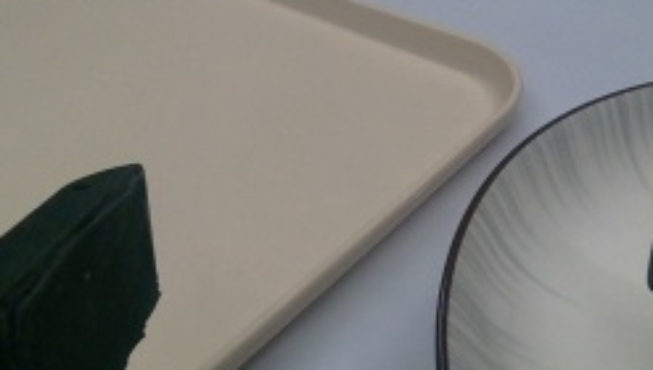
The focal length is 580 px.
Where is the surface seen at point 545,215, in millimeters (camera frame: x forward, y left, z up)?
(145, -56, -8)

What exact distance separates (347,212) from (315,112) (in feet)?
0.175

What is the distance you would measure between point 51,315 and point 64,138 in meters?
0.169

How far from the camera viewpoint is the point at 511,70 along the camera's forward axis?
199 millimetres

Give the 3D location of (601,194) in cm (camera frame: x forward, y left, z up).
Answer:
(15.4, -7.5, -0.2)

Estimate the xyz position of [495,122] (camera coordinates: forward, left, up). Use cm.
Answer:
(18.3, -5.5, 2.0)

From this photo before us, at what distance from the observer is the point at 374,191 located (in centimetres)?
17.8

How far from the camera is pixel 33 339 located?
62 millimetres

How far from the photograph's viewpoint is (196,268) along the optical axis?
16.1 cm

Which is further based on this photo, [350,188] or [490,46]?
[490,46]

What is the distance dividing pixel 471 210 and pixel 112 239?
3.21 inches

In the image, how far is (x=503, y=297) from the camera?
0.131 metres

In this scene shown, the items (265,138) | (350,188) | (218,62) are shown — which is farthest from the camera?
(218,62)

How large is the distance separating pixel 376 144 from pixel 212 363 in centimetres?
9.4

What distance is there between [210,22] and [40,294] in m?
0.232

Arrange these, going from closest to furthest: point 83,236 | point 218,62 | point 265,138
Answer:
point 83,236, point 265,138, point 218,62

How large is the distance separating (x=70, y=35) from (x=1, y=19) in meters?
0.055

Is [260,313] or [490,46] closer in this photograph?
[260,313]

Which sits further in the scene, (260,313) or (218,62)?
(218,62)

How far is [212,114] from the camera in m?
0.217

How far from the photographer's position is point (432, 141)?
7.61 inches

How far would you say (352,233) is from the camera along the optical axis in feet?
0.501

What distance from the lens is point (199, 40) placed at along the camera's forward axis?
263mm
